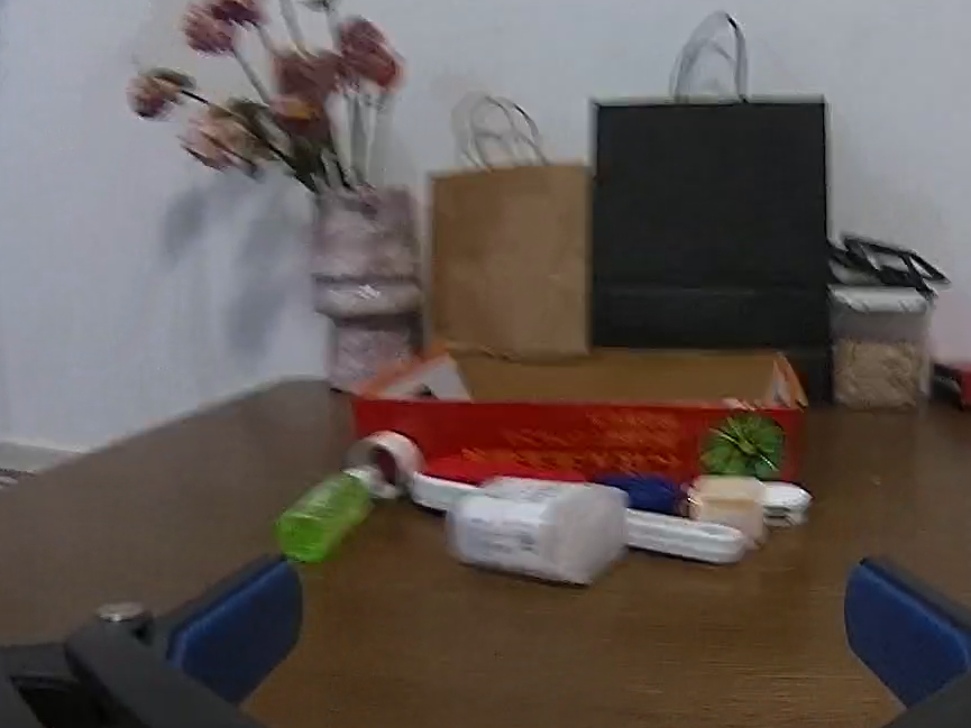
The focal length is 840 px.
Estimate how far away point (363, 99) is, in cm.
95.0
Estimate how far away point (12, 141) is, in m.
1.181
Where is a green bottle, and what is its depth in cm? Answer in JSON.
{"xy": [335, 505], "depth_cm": 50.2}
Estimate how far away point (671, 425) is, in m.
0.574
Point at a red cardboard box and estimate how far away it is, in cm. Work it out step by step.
Pixel: (677, 414)
Endpoints: (354, 410), (803, 417)
Apparent span = √((803 - 354)² + (417 - 410)²) = 449 px
Actual span ≈ 32.6 cm
Distance = focal length · actual span / apparent span = 840 · 32.6 / 449 = 61.0 cm
